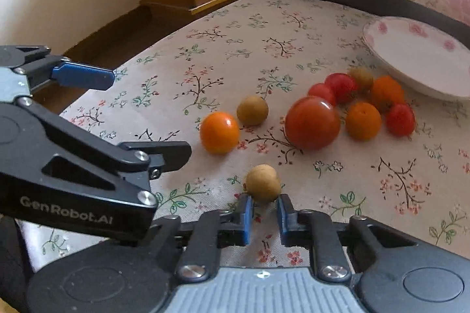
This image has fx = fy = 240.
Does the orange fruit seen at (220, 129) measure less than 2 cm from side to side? nope
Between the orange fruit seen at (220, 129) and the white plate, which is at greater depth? The white plate is further.
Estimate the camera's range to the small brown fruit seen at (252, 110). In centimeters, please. 20.5 cm.
